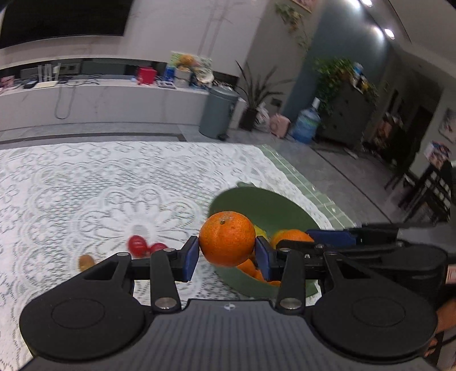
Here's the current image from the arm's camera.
Operator: Is the orange at pixel <227, 235> wider than a width of 2 centimetres? (Y/N)
Robot: Y.
Operator: With the camera as the reference point, is the orange at pixel <227, 235> closer or farther than the green plastic bowl at pixel <271, 211>?
Robot: closer
